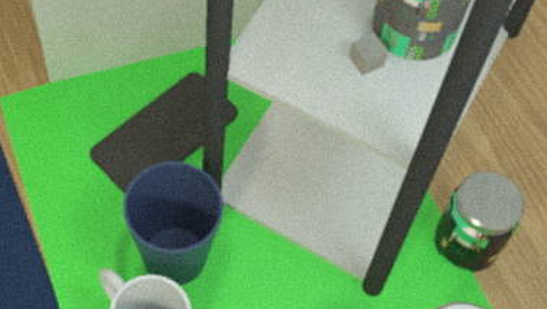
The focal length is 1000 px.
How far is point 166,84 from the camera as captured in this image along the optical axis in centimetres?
107.8

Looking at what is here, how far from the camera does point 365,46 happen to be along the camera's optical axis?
2.628 feet

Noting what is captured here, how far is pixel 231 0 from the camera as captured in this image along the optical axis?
71.9 centimetres

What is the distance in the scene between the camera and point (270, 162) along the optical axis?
3.384ft

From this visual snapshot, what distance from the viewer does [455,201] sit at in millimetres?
937

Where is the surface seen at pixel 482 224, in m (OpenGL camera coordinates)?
(0.182, -0.060, -0.916)

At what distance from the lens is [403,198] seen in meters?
0.804

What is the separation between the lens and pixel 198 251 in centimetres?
88.6

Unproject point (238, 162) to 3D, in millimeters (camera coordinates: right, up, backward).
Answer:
(-35, -8, -1029)

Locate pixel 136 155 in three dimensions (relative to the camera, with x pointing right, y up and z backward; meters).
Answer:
(-0.141, -0.001, -1.024)

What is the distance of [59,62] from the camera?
3.418 feet

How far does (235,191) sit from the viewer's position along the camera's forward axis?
1.013 m
